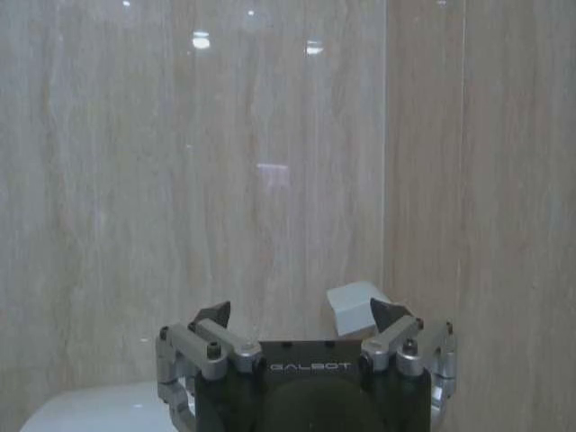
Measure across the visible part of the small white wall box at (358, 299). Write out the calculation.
Real size ≈ 8.9 cm
Edges: (354, 282), (366, 327)
Size in pixels = √((366 − 354)² + (327 − 282)²) = 47 px
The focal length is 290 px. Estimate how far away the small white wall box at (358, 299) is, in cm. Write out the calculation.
Distance = focal length × real size / size in pixels = 290 × 8.9 / 47 = 54.9 cm
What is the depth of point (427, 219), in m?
0.50
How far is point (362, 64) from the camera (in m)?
0.65
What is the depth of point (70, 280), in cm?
58.6
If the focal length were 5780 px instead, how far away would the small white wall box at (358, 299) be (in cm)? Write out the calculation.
Distance = focal length × real size / size in pixels = 5780 × 8.9 / 47 = 1094.5 cm
